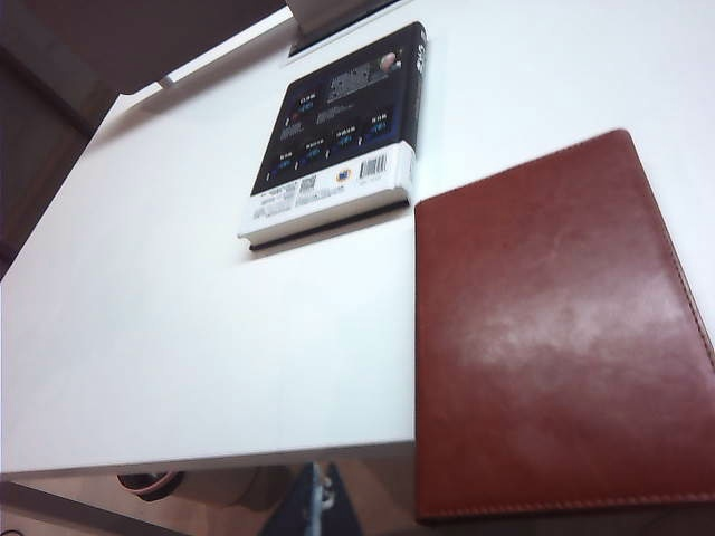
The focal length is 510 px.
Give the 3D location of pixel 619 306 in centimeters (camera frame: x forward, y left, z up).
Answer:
(25.8, -12.9, -2.0)

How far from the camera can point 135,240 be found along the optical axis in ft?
2.108

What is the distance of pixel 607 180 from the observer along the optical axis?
30.5 cm

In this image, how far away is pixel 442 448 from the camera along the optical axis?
0.262m

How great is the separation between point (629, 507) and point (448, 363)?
0.358ft

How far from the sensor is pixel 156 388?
0.449m

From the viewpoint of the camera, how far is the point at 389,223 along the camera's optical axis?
416 mm

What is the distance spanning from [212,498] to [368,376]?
3.357 feet

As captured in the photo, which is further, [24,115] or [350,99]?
[24,115]

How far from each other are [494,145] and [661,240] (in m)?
0.169

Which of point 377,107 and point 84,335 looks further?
point 84,335

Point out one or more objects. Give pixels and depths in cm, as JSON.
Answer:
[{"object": "black book", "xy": [341, 141], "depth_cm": 48.0}]

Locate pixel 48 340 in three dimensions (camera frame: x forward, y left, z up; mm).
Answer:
(610, 377, -88)

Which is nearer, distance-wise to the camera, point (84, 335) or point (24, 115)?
point (84, 335)

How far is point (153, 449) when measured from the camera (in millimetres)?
405

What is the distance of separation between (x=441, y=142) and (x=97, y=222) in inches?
21.57

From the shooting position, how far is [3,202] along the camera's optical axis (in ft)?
9.480

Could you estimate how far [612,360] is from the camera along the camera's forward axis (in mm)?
244
